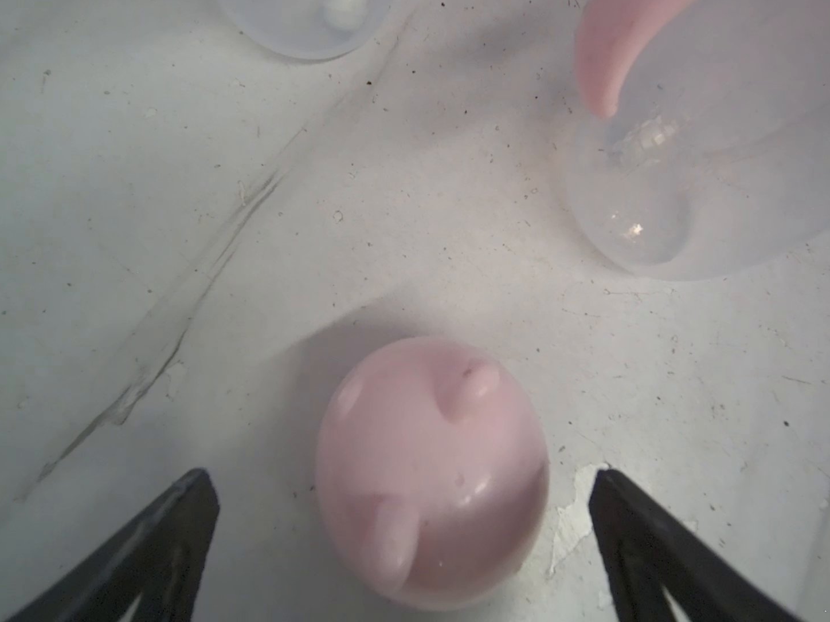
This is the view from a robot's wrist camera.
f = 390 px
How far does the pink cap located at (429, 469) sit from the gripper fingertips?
1.5 centimetres
